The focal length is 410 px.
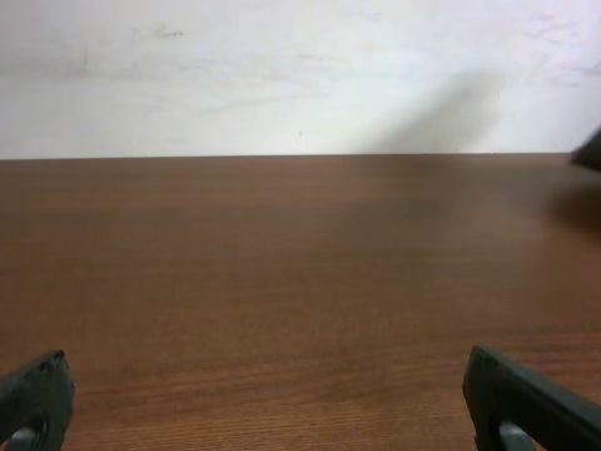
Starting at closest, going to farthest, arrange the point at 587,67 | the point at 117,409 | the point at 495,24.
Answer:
the point at 117,409 < the point at 495,24 < the point at 587,67

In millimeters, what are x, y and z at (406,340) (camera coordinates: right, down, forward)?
(85, 93, 335)

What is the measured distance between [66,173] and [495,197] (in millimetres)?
578

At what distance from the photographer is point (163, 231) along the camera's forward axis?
0.43m

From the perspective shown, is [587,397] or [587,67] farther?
[587,67]

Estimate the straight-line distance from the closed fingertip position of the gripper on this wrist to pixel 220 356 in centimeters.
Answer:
22.5

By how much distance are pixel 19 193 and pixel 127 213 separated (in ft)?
0.49

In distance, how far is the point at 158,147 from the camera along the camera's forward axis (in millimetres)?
584

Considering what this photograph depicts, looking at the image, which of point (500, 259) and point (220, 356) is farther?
point (500, 259)

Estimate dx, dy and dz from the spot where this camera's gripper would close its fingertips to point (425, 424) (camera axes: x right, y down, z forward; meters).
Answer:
(0.090, 0.098, 0.179)

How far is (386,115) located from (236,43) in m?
0.25

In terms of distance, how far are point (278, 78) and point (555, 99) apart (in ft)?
1.46

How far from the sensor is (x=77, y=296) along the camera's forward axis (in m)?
0.34

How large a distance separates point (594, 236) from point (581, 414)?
1.733 ft

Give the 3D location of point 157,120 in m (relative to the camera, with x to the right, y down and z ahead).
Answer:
(-0.204, -0.149, 0.564)

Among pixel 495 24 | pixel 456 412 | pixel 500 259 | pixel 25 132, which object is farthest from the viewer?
pixel 495 24

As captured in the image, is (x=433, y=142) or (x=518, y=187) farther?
(x=433, y=142)

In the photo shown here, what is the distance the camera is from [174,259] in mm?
394

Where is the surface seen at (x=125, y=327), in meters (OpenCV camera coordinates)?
(-0.141, 0.082, 0.317)

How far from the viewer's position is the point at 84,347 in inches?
11.66

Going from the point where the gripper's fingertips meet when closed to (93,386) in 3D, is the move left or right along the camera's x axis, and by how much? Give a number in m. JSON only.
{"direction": "left", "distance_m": 0.136}

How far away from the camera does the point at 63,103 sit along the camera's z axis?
0.53 meters

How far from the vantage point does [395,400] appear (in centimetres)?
28.7

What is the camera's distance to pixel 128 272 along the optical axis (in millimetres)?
373

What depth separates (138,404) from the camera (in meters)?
0.26

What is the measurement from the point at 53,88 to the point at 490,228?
583 mm

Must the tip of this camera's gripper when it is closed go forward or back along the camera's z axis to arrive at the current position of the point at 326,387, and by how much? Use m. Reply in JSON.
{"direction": "forward", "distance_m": 0.195}
